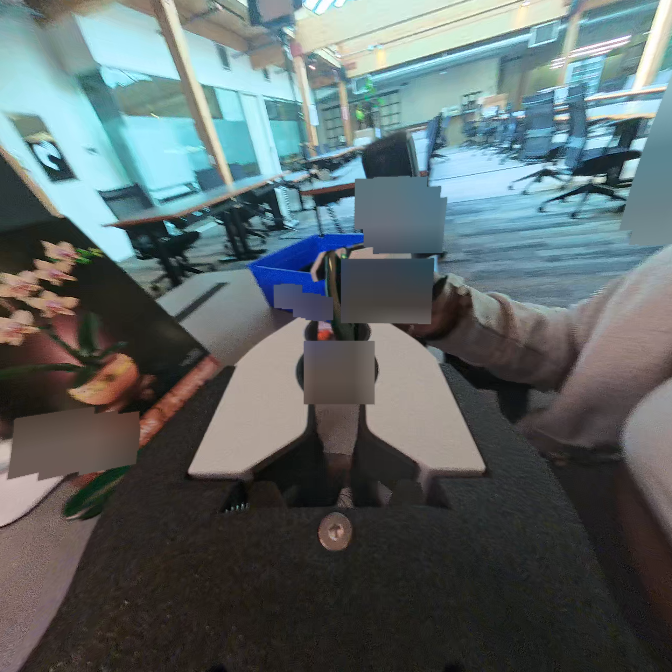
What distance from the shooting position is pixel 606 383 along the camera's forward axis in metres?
0.27

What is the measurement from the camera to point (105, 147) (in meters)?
4.46

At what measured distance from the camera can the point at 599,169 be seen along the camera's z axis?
96.65 inches

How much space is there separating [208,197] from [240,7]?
15.290 feet

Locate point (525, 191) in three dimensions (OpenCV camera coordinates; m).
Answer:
(2.428, -1.849, 3.612)

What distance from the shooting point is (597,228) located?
2331mm

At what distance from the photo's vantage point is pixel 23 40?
358.4 centimetres

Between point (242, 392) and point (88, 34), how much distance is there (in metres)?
6.38

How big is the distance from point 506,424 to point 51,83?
6476 mm

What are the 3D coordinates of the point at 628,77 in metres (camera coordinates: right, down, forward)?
(4.343, -3.844, 4.188)

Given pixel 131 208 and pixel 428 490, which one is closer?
pixel 428 490

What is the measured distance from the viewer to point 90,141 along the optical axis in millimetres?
4279

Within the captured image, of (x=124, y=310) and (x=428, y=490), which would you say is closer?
(x=428, y=490)

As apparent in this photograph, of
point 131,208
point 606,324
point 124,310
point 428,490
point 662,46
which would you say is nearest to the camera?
point 428,490

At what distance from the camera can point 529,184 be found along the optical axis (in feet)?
12.32

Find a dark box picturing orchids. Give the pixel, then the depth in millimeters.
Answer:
(54, 327), 294 millimeters

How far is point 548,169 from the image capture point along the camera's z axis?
3462 millimetres

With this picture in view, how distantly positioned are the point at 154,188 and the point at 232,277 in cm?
544.5

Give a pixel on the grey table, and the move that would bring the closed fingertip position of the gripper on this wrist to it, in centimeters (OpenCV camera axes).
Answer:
(225, 309), offset (-26.3, -5.5, 52.8)
